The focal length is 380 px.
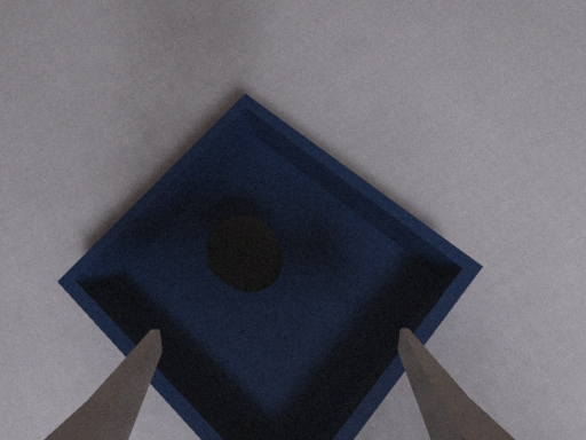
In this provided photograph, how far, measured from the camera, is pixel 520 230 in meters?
0.242

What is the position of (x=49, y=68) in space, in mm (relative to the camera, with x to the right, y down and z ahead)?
(-200, -125, 313)

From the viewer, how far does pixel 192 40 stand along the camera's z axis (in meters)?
0.309

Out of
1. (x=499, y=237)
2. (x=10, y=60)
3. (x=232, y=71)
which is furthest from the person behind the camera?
(x=10, y=60)

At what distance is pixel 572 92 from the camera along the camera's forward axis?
26.7 cm

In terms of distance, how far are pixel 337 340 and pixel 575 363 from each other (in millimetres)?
135

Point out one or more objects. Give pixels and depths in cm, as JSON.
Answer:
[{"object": "cylinder", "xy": [245, 253], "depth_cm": 21.6}, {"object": "tray", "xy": [290, 325], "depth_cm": 23.3}]

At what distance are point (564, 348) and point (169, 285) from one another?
0.240 meters

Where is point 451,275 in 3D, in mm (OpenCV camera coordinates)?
(89, 31, 214)

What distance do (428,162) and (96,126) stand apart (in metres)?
0.247

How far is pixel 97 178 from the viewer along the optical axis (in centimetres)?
27.8

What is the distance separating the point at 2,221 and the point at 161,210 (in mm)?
131

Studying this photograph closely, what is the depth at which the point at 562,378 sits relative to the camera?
0.215 m

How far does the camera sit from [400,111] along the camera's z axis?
0.899 ft

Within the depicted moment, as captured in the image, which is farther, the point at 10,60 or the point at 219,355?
the point at 10,60

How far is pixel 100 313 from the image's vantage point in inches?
8.18

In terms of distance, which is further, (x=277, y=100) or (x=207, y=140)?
(x=277, y=100)

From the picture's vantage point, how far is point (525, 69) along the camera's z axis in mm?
276
